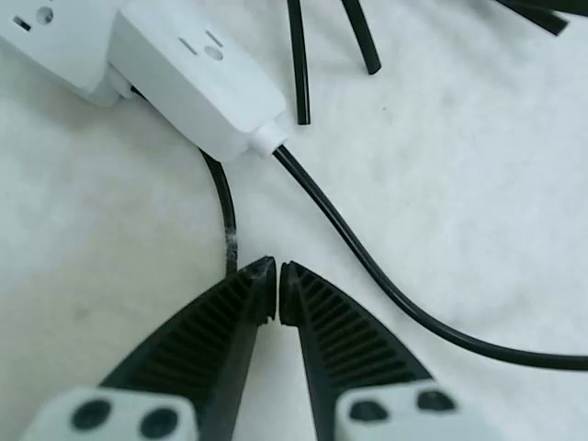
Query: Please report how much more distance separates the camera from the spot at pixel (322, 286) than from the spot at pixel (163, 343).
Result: My estimate is 2.6 cm.
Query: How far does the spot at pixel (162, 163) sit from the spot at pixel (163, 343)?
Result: Roughly 7.4 cm in a straight line.
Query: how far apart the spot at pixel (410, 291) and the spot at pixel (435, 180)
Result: Around 4.0 cm, point to point.
